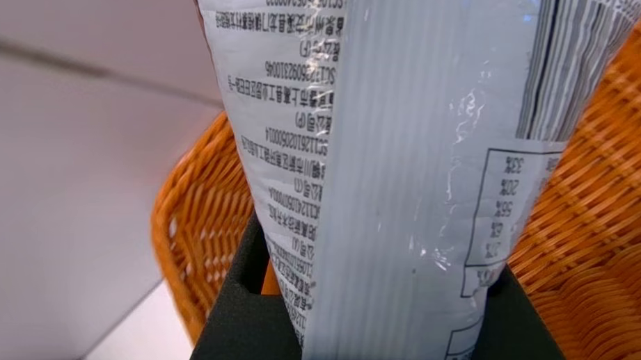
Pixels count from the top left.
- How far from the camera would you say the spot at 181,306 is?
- 24.2 cm.
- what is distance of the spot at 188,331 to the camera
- 23.7 cm.
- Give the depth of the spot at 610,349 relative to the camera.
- 15.9 cm.
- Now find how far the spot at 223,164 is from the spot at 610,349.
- 19.3 cm.
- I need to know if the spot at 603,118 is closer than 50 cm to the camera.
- Yes.
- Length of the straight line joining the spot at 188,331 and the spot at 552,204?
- 19.5 cm.
